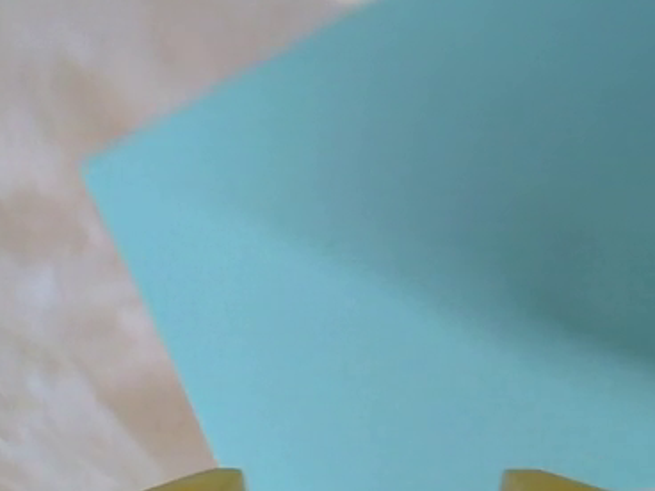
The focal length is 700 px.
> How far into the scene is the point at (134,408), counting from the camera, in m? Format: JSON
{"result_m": 0.161}
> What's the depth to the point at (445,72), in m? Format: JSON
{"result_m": 0.115}
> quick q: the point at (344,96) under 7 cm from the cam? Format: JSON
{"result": false}
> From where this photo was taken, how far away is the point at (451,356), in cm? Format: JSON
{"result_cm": 12.8}
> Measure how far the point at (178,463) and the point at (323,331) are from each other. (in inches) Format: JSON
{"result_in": 2.0}
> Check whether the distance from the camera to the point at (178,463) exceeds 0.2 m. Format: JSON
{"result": false}
